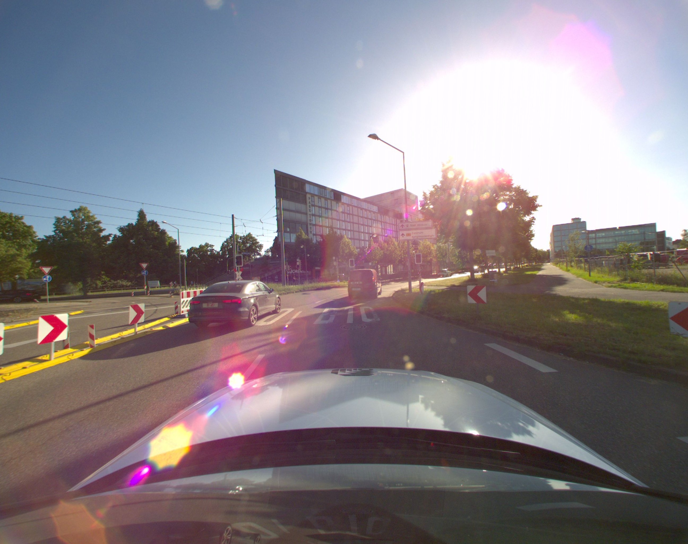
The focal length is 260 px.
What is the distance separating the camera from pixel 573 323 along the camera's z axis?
6191 millimetres

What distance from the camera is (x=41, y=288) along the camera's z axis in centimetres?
4943

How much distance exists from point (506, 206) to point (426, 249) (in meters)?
23.8

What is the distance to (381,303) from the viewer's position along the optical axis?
42.2 feet

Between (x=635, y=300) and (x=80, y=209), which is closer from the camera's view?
(x=635, y=300)

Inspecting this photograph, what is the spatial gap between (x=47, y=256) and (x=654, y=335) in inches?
2140

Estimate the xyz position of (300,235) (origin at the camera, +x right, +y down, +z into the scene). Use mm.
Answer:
(-10420, -7416, 55830)

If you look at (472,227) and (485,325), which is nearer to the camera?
(485,325)

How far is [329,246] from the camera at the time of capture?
6164 centimetres

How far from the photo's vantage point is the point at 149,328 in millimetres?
8074

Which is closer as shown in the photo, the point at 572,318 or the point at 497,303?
the point at 572,318

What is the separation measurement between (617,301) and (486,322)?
719 cm

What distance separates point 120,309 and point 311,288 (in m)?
13.1

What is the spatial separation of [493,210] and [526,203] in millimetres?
2962

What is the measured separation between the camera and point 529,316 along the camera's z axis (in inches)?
277

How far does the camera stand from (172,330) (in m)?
7.66

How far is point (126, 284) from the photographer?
58.4 m

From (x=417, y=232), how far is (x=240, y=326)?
13.3m

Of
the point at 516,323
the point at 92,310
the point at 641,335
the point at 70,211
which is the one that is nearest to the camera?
the point at 641,335

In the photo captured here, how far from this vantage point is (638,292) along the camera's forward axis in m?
11.9

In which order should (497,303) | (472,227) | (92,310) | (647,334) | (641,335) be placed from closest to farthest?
(647,334), (641,335), (497,303), (92,310), (472,227)

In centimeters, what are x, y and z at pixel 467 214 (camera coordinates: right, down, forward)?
(1015, -471, 2209)

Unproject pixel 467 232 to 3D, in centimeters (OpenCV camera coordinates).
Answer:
(1170, -368, 2530)
